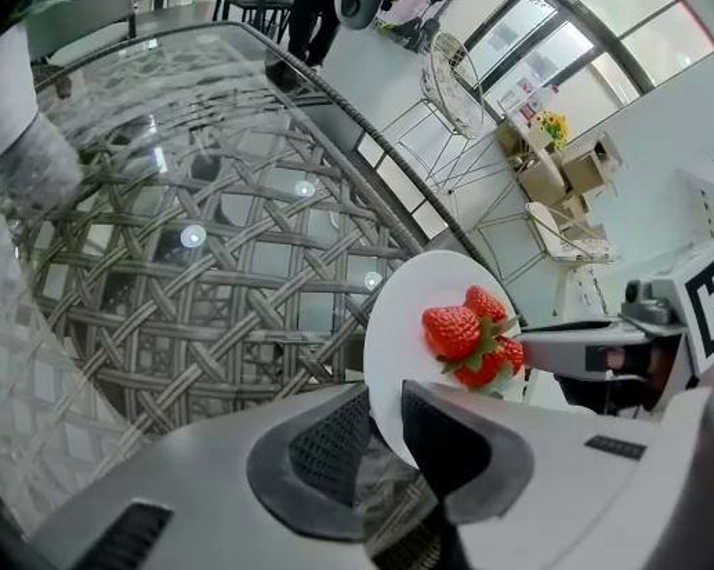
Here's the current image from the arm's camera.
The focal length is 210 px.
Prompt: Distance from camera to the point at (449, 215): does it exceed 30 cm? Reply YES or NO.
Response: NO.

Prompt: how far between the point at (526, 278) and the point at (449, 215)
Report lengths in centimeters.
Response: 187.2

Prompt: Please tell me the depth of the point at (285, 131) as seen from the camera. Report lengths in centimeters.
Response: 14.5

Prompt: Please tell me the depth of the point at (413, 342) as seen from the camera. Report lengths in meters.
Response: 0.119

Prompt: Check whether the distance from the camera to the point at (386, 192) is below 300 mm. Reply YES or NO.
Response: YES.

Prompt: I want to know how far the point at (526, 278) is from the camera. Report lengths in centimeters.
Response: 145.2

